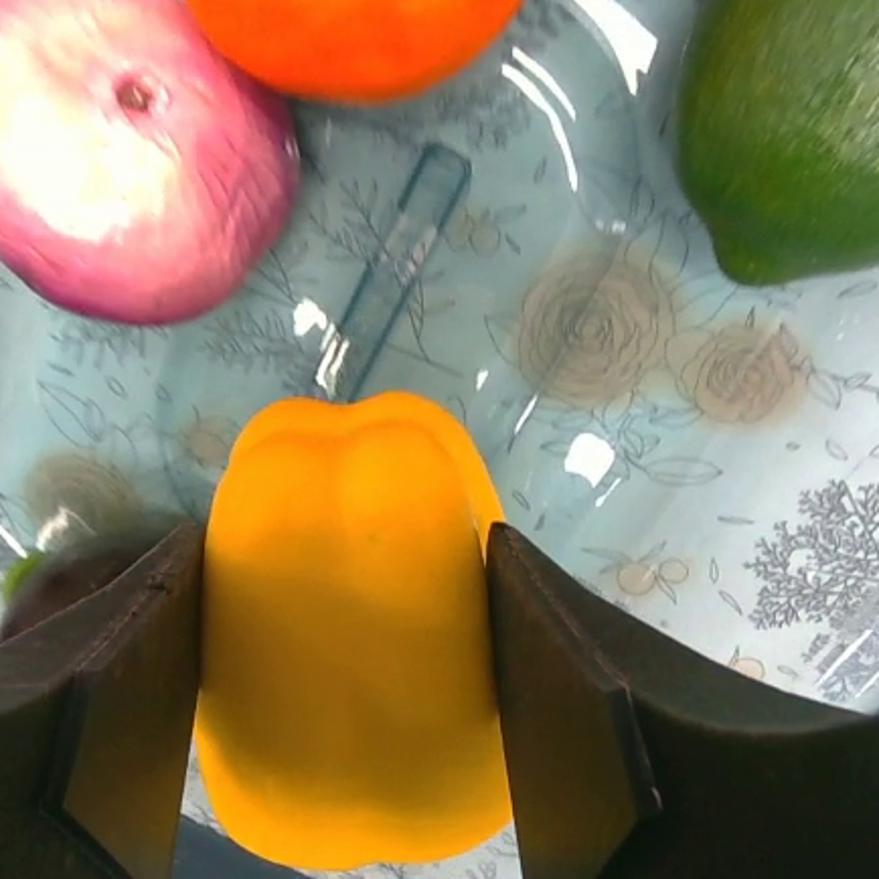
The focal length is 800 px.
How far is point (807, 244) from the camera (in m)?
0.151
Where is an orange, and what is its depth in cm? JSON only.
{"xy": [329, 23], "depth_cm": 13.9}
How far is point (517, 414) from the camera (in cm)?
22.7
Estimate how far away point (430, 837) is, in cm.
12.9
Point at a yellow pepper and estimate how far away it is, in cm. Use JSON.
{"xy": [347, 711], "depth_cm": 12.6}
